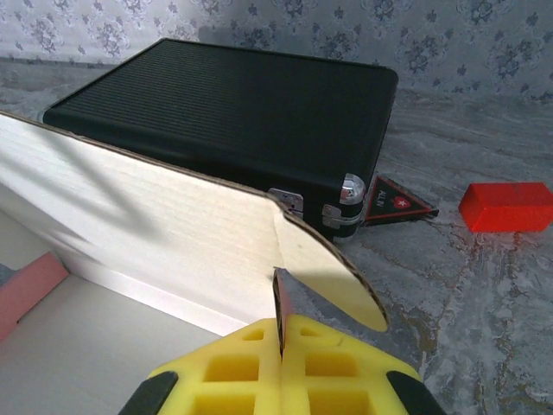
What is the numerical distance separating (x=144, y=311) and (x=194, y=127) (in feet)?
0.482

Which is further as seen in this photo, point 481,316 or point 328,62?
point 328,62

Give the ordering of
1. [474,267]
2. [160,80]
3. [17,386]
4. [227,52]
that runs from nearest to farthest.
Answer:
[17,386]
[474,267]
[160,80]
[227,52]

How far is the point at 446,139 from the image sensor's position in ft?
1.214

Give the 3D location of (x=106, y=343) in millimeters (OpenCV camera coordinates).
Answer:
(-110, 87, 214)

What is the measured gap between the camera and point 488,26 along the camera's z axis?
0.417 meters

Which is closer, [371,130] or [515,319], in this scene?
[515,319]

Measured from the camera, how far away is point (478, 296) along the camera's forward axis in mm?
235

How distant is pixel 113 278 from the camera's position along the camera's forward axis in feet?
0.734

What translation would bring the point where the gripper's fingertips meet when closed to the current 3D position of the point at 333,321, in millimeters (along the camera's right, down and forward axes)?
(36, 40, 132)

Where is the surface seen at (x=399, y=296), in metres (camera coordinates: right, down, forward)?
(0.086, 0.063, 0.237)

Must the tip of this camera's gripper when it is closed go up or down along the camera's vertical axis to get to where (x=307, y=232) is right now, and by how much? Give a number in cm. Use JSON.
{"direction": "up", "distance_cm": 3.0}

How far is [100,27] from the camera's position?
0.509m

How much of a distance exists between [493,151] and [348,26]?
0.804 ft

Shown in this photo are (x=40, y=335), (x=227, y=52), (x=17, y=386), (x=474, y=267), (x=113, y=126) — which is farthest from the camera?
(x=227, y=52)

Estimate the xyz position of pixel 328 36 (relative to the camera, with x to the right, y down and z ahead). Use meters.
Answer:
(0.070, -0.235, 0.461)

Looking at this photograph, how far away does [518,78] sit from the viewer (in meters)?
0.451

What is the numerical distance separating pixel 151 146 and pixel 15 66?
17.98 inches

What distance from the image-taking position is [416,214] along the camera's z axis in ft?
0.926

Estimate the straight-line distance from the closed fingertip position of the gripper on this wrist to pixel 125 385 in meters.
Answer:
0.154

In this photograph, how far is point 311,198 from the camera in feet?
0.775

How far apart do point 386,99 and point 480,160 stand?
124 millimetres

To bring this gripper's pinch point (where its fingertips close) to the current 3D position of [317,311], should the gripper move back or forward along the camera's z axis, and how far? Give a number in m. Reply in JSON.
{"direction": "forward", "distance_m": 0.137}

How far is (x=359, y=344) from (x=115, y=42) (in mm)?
598

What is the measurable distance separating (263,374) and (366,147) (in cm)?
21.7

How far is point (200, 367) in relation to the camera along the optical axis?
0.219ft
